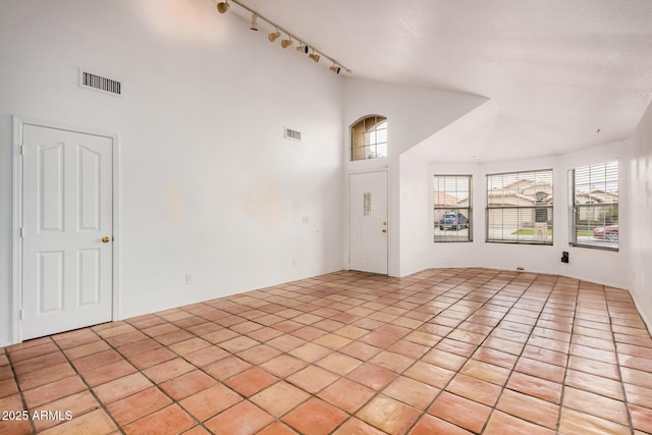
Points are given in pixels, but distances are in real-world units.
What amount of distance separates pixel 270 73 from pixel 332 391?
15.5 feet

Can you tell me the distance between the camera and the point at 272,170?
523 centimetres

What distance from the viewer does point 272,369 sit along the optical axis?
8.15ft

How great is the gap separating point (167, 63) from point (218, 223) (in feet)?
6.92

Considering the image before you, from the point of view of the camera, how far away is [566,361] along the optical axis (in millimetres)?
2619

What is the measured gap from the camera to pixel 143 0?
3670 mm

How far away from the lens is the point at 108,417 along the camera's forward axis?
190 centimetres

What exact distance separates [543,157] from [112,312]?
7557 mm

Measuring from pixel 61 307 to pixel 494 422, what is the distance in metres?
3.92

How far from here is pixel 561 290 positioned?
16.4 feet

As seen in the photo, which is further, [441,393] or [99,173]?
[99,173]

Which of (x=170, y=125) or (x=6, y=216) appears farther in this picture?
(x=170, y=125)

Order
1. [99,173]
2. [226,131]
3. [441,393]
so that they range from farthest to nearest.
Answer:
[226,131] > [99,173] > [441,393]

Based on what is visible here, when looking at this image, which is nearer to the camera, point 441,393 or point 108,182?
point 441,393

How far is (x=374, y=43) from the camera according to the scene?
4.17 metres

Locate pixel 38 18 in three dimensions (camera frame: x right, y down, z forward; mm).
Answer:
(-2738, -1890, 3041)

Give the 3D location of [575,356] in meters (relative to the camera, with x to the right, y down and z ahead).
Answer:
(2.11, 1.18, 2.71)

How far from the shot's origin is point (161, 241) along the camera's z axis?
12.9ft

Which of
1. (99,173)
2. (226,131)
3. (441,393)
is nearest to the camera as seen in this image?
(441,393)

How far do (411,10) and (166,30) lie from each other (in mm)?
2919

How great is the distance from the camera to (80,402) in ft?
6.73

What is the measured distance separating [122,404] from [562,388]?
9.59 feet

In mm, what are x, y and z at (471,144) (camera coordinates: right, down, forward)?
(2748, -1389, 6051)
